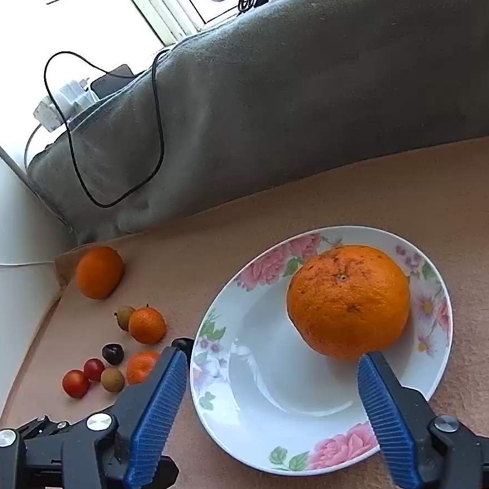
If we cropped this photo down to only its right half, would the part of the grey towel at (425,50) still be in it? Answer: Yes
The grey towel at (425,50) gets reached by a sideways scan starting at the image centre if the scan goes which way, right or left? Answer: Right
